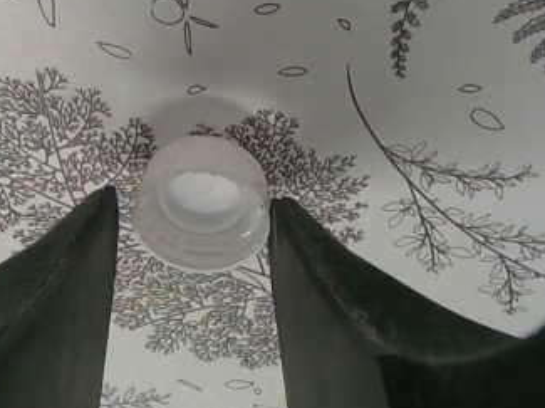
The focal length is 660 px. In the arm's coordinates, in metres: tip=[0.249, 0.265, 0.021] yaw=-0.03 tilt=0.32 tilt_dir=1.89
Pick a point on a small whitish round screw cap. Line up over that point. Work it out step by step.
Small whitish round screw cap: pixel (202, 217)
Spot straight below the gripper: (191, 206)
Error right in the picture ≈ 0.003 m
Error up in the picture ≈ -0.003 m
Picture right, in the arm's axes = (cos(yaw), sin(yaw)) = (cos(-0.03), sin(-0.03)) = (1.000, -0.030)
Picture up, in the arm's axes = (-sin(yaw), cos(yaw)) = (0.030, 1.000)
Move = error right · picture right + error up · picture up = 0.003 · (1.000, -0.030) + (-0.003) · (0.030, 1.000) = (0.003, -0.003) m
Goal = tip + move = (0.249, 0.265) + (0.003, -0.003) = (0.252, 0.262) m
Distance to move = √(0.003² + (-0.003)²) = 0.004 m
Already lined up (within 0.02 m)? 0.004 < 0.02, so yes
